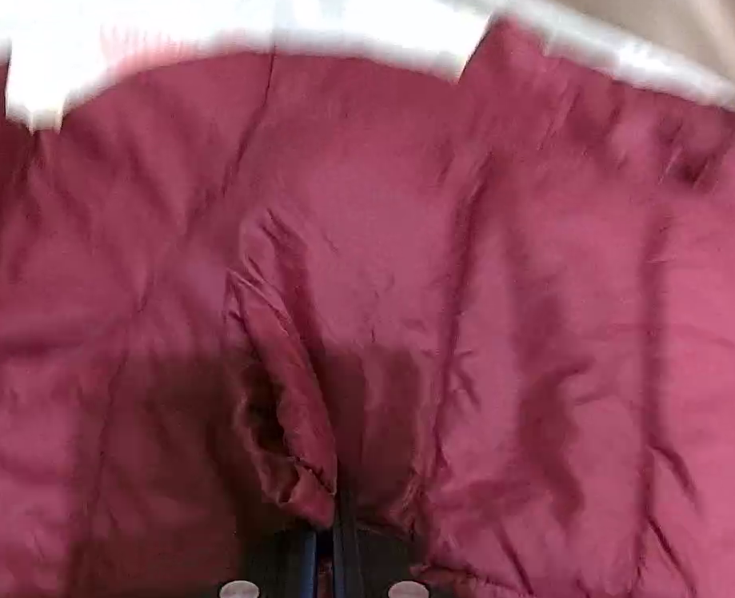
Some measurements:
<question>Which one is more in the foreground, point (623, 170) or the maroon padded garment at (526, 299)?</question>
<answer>The maroon padded garment at (526, 299)</answer>
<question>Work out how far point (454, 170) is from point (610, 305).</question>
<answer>70 millimeters</answer>
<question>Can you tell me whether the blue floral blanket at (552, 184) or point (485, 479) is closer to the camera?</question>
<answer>I don't see any blue floral blanket in this image.</answer>
